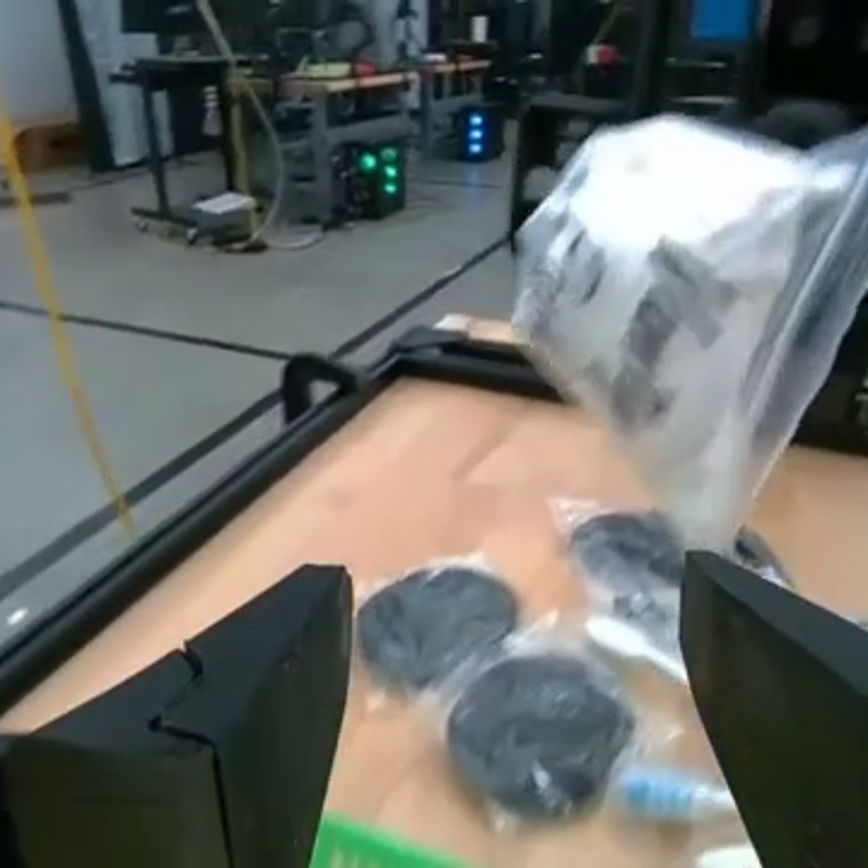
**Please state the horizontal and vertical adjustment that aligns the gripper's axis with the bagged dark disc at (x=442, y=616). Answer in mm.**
10 left, 176 down

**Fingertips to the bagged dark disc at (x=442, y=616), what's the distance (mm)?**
320

